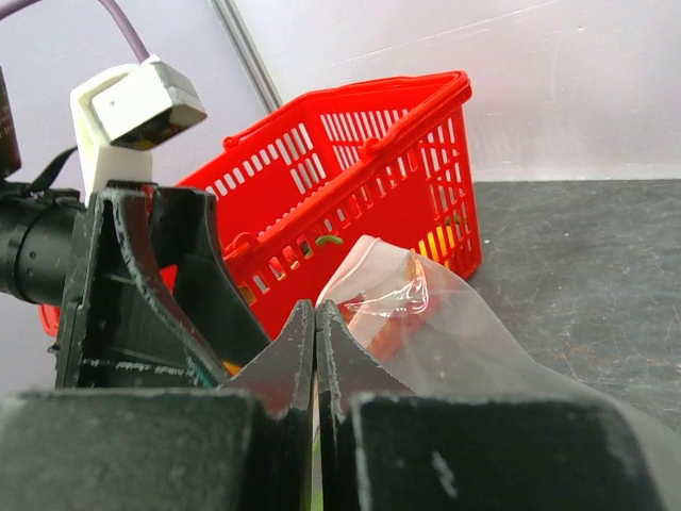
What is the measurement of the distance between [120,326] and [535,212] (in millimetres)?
578

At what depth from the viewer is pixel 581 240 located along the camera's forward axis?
1.843ft

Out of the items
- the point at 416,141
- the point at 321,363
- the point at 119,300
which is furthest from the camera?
the point at 416,141

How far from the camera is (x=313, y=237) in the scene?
0.39m

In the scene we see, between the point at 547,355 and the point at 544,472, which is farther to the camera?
the point at 547,355

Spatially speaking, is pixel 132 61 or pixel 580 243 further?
pixel 132 61

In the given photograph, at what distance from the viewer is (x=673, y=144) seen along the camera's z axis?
587 millimetres

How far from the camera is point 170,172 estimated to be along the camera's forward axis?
858 mm

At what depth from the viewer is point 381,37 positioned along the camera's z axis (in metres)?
0.74

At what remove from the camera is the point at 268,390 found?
0.08m

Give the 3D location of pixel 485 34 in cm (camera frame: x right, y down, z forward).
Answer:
(20.1, -30.6, 64.3)

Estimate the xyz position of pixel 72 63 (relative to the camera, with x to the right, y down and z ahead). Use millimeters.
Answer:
(-436, -313, 727)

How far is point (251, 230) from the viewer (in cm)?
66.8

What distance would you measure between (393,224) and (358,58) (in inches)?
18.29

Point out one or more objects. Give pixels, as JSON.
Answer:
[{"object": "clear film", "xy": [446, 341]}]

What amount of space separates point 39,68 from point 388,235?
2.075 feet

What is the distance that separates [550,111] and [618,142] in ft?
0.32

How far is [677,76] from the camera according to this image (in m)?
0.54
